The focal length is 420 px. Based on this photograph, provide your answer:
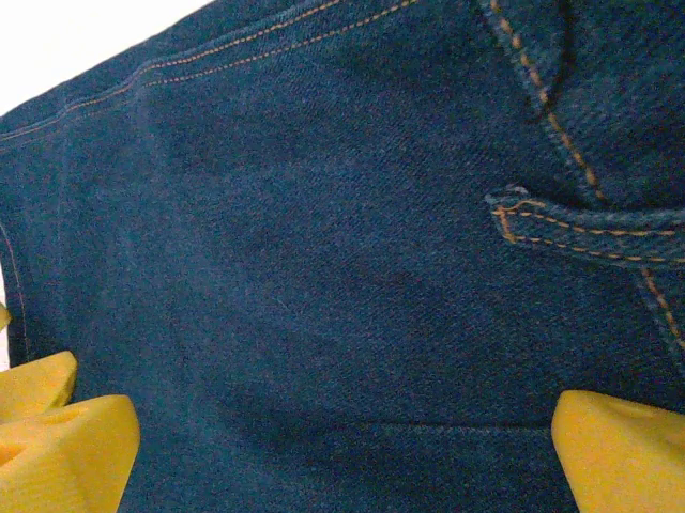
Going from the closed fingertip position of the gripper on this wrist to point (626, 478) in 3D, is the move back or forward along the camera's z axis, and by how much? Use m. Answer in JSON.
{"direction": "back", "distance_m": 0.022}

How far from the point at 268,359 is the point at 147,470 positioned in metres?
0.140

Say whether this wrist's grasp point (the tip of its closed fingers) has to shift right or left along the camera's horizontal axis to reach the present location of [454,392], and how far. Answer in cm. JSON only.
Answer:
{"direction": "right", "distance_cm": 3.0}

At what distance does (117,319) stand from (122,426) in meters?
0.161

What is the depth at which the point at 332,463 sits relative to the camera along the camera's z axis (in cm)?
14.5

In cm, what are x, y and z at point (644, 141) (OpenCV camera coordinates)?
(6.0, -2.3, 8.2)

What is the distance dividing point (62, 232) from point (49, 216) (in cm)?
2.3

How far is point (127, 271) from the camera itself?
21.4 centimetres

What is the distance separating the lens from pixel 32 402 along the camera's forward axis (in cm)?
27.3

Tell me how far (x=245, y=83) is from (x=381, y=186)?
0.208ft

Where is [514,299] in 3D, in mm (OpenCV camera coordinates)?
(43, 10, 101)

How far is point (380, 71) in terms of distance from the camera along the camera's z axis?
112 millimetres

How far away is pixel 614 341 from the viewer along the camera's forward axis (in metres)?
0.091

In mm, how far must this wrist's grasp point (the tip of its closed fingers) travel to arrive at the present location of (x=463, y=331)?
39

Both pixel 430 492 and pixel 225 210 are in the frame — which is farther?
pixel 225 210

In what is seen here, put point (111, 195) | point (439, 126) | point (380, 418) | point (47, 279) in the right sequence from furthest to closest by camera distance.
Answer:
point (47, 279) → point (111, 195) → point (380, 418) → point (439, 126)

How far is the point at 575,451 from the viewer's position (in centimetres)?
8.6

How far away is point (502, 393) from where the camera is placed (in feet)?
0.350

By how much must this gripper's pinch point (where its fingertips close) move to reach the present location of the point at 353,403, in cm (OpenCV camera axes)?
(0.4, 1.2, 4.2)

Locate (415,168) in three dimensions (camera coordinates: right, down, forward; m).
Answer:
(0.021, -0.024, 0.111)

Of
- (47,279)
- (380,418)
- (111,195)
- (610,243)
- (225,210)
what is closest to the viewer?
(610,243)

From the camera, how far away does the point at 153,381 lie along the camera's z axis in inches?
8.42

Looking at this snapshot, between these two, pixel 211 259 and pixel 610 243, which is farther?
pixel 211 259

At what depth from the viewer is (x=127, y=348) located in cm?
22.7

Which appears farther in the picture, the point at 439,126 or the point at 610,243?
the point at 439,126

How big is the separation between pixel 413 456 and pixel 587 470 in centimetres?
5.3
